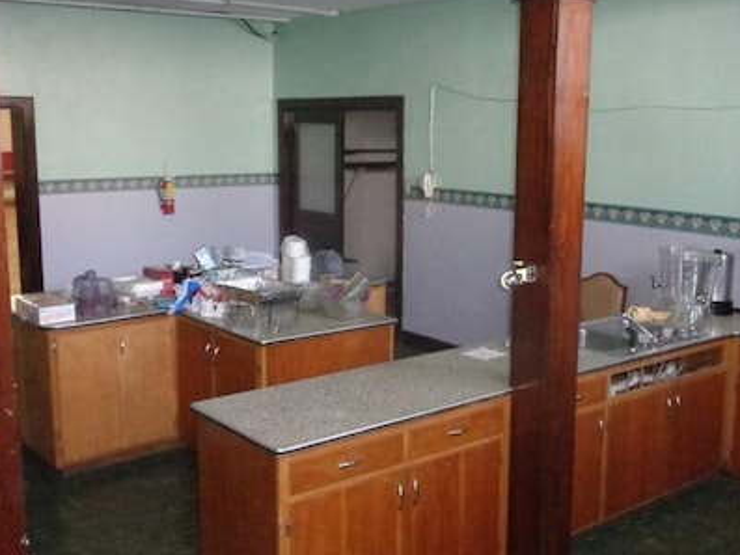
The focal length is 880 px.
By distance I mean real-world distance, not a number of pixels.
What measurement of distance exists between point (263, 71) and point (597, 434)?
526 centimetres

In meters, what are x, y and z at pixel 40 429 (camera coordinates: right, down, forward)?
(-1.73, 0.80, 4.68)

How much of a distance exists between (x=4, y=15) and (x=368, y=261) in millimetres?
3397

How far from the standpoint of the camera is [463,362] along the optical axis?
3.79 meters

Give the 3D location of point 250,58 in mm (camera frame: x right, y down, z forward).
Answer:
(-1062, -1955, 7863)

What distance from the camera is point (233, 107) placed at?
25.6 feet

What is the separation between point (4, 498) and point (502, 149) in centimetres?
468

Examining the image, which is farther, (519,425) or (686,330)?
(686,330)

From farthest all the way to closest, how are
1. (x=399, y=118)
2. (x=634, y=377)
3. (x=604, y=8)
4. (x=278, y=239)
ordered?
(x=278, y=239), (x=399, y=118), (x=604, y=8), (x=634, y=377)

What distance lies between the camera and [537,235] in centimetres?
319

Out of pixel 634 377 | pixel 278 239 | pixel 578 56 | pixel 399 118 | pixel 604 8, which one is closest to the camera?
pixel 578 56

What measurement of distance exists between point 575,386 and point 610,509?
0.92 metres

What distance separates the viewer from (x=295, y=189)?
8.06m

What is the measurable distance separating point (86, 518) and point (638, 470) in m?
2.58

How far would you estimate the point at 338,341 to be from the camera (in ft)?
14.6

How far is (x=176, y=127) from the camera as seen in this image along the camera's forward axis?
749cm

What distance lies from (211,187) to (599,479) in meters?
4.92

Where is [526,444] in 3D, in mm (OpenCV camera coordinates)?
(604, 643, 3367)

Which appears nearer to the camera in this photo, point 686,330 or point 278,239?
point 686,330

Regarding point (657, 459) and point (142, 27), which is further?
point (142, 27)

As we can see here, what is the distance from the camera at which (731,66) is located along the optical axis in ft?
15.5

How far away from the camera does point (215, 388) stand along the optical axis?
15.0ft

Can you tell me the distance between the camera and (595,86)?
5.47 meters
